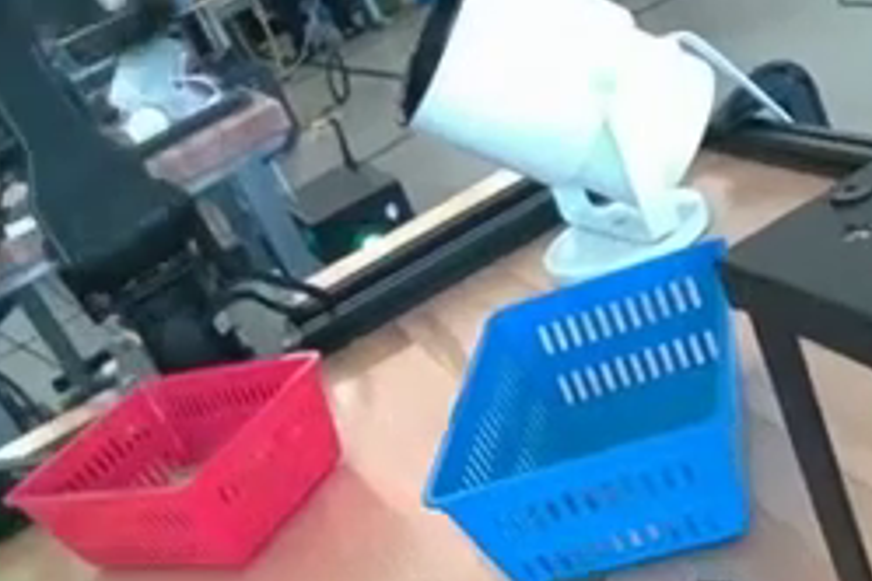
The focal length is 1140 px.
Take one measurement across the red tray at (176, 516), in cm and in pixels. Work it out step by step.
Actual size ≈ 16.9 cm
Edge pixels: (12, 502), (337, 448)
Size in the image = √((337 − 12)² + (502 − 448)²) = 329 px
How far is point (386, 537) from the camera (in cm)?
51.1
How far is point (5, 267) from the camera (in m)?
1.88
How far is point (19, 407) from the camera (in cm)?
211.2
